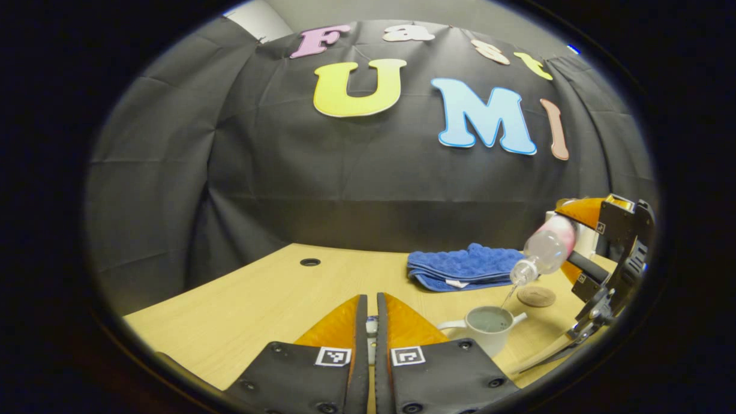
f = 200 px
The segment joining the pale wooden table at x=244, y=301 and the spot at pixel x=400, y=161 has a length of 561 millimeters.
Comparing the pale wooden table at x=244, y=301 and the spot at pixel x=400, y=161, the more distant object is the spot at pixel x=400, y=161.
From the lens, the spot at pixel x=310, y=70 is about 558 millimeters away.
